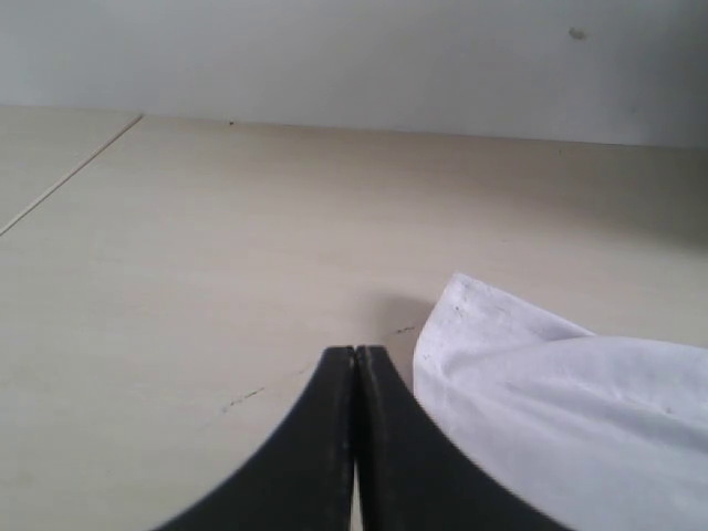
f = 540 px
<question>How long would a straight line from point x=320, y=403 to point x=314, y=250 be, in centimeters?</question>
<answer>37.3</answer>
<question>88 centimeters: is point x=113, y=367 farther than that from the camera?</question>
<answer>No.</answer>
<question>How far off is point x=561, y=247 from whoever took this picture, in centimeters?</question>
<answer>46.7</answer>
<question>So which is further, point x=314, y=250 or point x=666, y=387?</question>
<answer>point x=314, y=250</answer>
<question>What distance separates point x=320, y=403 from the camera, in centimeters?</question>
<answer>9.0</answer>
